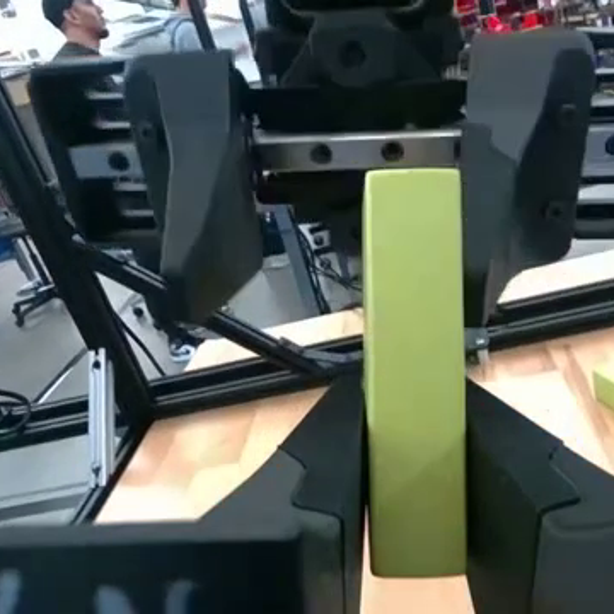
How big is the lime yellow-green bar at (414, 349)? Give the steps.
Actual size ≈ 6.2 cm
Edges: (411, 169), (418, 575)
Apparent size = √((418 − 411)² + (575 − 169)²) = 406 px
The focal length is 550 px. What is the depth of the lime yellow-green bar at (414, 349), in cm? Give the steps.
Distance from the camera = focal length × actual size / apparent size = 550 × 6.2 / 406 = 8.4 cm
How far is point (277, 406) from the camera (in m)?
0.625
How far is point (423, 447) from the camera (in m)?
0.083
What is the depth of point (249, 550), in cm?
3.4
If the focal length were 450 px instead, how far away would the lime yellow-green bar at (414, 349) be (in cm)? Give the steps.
Distance from the camera = focal length × actual size / apparent size = 450 × 6.2 / 406 = 6.9 cm
